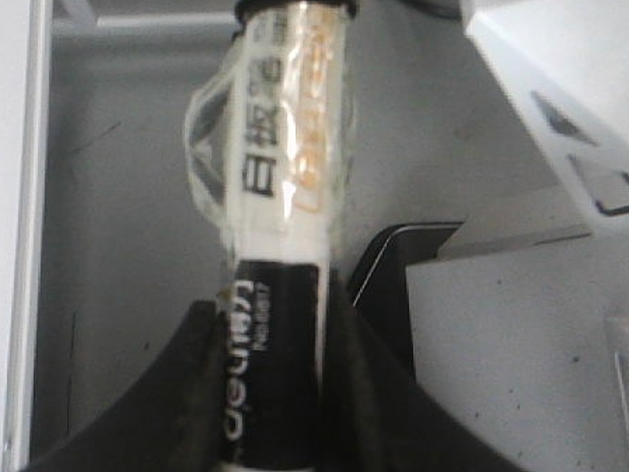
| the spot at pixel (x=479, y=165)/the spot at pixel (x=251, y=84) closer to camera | The spot at pixel (x=251, y=84) |
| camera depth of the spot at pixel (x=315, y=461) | 108 millimeters |
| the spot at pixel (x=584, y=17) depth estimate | 409 millimeters |
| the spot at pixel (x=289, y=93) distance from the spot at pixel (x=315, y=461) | 57 millimeters |
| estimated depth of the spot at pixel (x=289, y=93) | 105 millimeters |
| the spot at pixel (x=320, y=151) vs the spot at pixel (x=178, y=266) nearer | The spot at pixel (x=320, y=151) |
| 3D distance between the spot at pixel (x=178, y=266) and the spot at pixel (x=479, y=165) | 541 millimeters |
